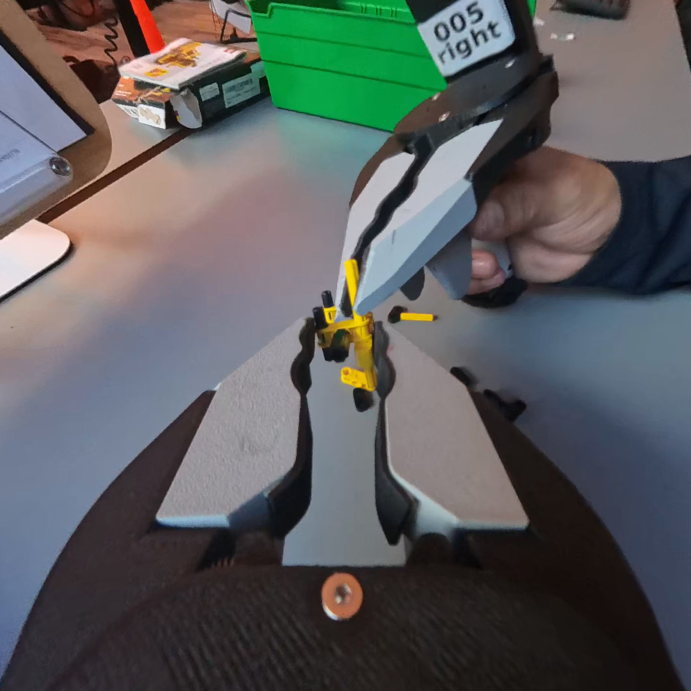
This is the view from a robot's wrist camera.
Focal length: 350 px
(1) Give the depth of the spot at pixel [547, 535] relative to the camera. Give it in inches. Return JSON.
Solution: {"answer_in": 2.4}
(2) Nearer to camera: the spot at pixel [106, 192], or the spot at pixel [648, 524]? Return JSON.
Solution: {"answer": "spot at pixel [648, 524]"}
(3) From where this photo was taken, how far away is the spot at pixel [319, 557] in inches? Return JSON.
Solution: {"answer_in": 6.5}
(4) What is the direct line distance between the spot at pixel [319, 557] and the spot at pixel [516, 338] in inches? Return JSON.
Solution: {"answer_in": 7.4}
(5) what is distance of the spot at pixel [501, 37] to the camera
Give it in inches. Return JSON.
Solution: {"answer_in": 6.8}
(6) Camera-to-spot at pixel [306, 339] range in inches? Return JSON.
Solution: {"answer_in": 4.7}
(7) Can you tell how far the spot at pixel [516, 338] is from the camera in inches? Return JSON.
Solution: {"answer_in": 9.6}
